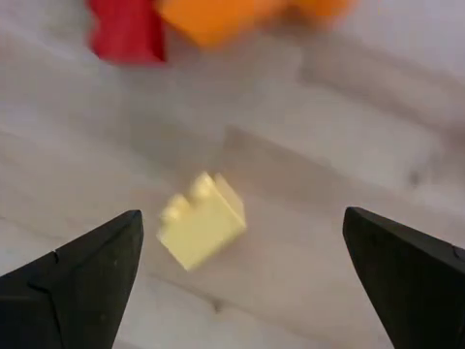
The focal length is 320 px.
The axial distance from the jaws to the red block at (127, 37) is 2.5 centimetres.
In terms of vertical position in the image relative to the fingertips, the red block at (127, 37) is further up.
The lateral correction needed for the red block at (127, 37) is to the left.
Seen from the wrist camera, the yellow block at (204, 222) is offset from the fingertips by 1.7 centimetres left.
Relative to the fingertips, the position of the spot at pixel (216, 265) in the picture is lower.
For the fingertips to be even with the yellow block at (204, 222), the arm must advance 1.5 centimetres.
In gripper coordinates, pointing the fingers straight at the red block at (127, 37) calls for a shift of 4.4 centimetres left and 6.1 centimetres up.
